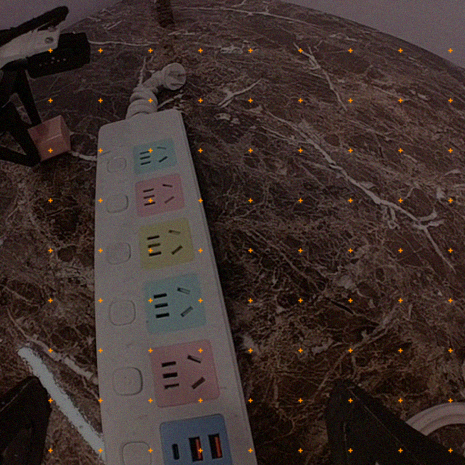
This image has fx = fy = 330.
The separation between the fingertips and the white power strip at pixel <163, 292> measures 104 mm.
